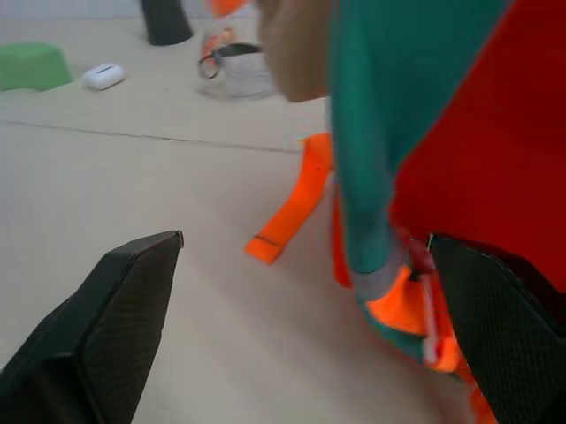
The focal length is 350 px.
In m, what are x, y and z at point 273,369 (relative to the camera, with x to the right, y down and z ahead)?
(-0.002, 0.083, 0.182)

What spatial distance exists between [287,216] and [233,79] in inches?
8.13

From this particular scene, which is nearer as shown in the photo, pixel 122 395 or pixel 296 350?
pixel 122 395

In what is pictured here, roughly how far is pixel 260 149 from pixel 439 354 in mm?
240

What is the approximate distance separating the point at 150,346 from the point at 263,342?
0.124 metres

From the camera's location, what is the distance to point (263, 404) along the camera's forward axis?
17.0cm

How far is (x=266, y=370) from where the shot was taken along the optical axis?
0.598ft

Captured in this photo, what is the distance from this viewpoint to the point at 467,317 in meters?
0.082

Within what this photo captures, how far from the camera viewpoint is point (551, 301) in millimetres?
61

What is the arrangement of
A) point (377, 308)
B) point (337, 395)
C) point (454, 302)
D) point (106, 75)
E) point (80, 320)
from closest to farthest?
point (80, 320), point (454, 302), point (377, 308), point (337, 395), point (106, 75)

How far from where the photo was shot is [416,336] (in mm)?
129

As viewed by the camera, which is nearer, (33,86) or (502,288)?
(502,288)

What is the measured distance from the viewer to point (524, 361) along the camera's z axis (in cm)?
6.2

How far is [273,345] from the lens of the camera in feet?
0.628

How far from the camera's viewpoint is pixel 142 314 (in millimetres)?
74

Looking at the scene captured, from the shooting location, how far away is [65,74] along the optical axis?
0.493 meters

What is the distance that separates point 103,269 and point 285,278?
0.163 m

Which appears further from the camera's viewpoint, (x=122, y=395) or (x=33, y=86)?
(x=33, y=86)

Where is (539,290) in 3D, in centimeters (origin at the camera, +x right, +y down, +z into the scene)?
(4.8, 1.5, 6.4)

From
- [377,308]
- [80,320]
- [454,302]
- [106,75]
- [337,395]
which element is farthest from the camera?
[106,75]

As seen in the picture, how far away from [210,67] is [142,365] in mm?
377

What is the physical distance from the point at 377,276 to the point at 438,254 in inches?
0.90

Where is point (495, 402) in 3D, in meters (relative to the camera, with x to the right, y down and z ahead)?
(0.044, 0.039, 0.070)
